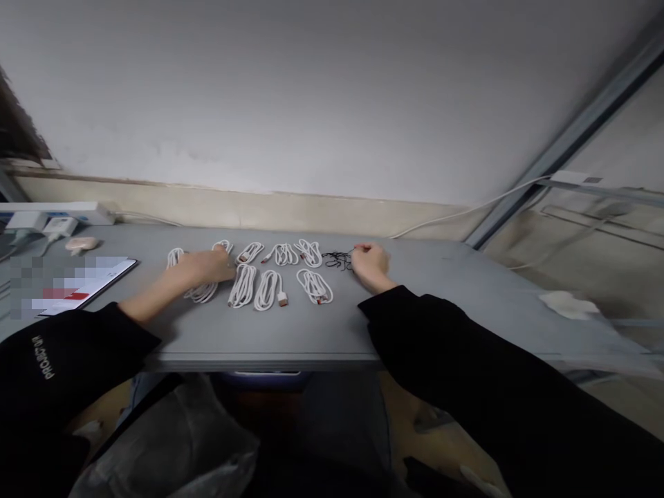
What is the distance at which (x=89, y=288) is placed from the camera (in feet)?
0.817

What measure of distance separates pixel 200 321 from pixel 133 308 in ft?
0.278

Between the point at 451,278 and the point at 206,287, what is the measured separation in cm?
45.8

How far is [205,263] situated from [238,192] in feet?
0.996

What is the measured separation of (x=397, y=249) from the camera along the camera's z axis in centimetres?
61.6

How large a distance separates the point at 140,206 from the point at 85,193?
0.385ft

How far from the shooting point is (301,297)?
338 millimetres

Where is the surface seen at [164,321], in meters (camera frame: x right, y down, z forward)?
(-0.188, 0.109, 0.213)

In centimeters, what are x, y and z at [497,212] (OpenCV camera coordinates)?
(40.1, -12.1, 64.1)

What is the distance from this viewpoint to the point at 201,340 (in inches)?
9.14

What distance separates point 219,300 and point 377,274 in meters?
0.245

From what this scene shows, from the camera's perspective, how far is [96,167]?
0.368 metres

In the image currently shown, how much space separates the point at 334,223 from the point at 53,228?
0.616m

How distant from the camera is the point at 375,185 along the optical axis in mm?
544

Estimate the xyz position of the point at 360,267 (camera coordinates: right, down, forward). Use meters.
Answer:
(0.043, 0.039, 0.370)

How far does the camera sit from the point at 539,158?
0.562m

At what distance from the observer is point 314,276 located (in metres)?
0.382

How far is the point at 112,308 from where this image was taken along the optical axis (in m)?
0.193
